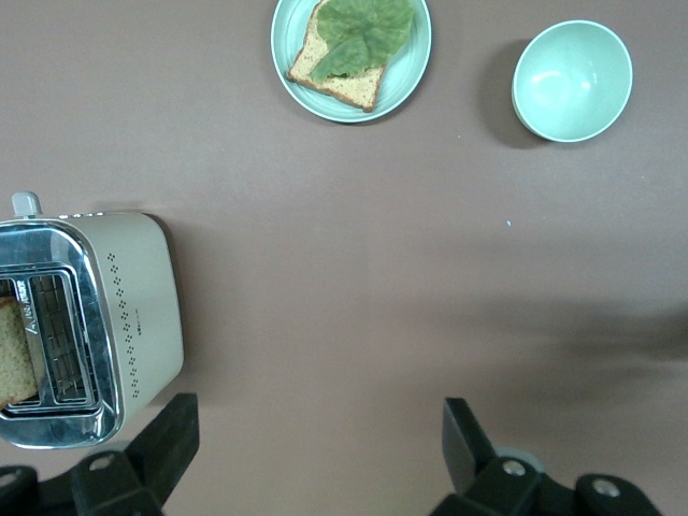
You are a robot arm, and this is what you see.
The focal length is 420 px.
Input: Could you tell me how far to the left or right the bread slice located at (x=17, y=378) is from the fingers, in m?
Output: Roughly 0.342 m to the left for the bread slice located at (x=17, y=378).
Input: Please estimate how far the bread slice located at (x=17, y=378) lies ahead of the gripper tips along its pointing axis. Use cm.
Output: Approximately 26.9 cm.
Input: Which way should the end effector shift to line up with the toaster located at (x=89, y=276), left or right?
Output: Should be left.
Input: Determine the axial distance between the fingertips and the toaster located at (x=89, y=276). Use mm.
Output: The toaster located at (x=89, y=276) is 263 mm ahead.
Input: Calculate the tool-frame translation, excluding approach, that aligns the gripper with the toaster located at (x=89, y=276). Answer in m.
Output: The in-plane displacement from the gripper axis to the toaster located at (x=89, y=276) amounts to 0.255 m to the left and 0.025 m up.
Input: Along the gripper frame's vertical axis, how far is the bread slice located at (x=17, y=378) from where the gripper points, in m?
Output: The up/down move of the end effector in its own frame that lines it up with the bread slice located at (x=17, y=378) is 0.086 m down.
